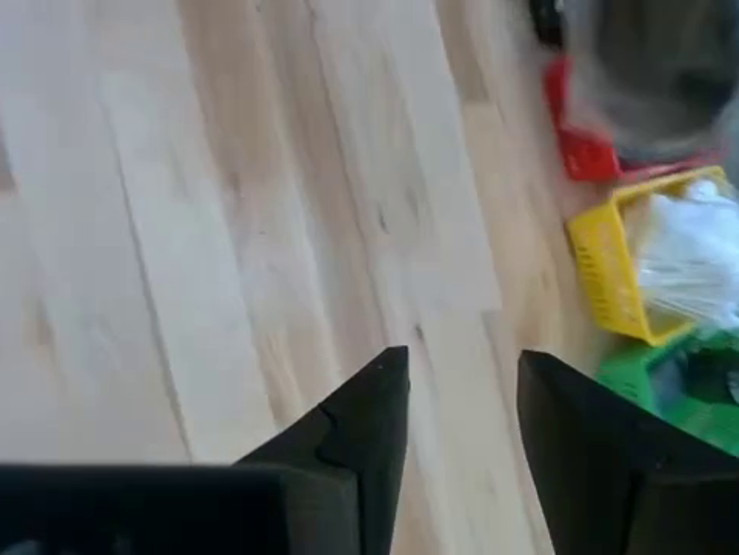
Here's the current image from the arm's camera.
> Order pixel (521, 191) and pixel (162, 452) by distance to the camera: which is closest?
Pixel (162, 452).
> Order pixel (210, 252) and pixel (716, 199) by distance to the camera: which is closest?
Pixel (210, 252).
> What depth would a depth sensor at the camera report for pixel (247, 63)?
0.294 m.
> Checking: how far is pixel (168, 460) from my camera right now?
0.257 m.
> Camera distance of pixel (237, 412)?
0.273 m.
